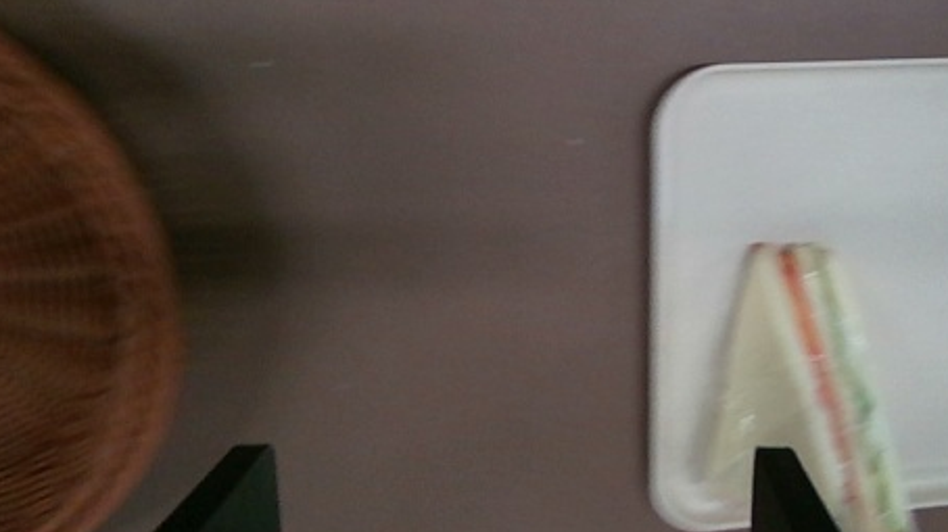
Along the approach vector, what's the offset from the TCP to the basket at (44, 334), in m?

0.213m

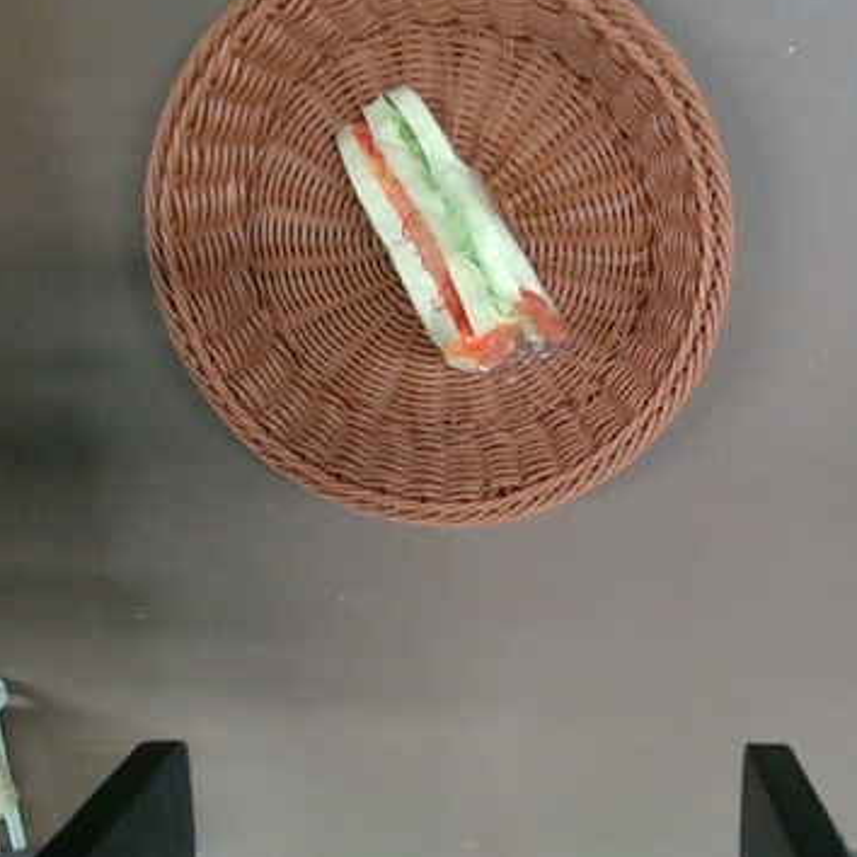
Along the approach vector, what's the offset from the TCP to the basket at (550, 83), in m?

0.348m

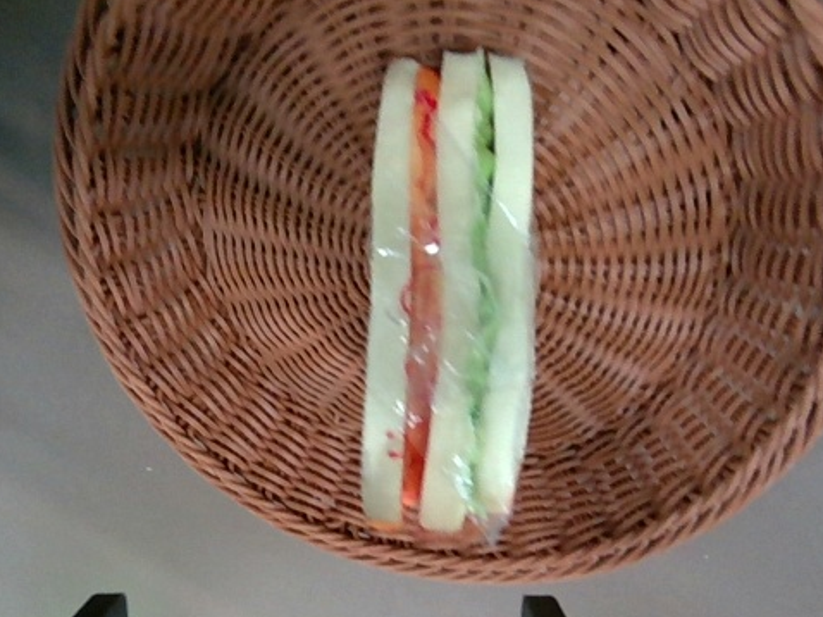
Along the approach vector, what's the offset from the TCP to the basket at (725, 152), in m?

0.087m

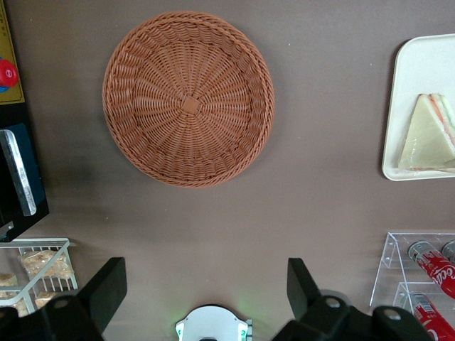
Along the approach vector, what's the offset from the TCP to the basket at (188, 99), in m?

0.367m

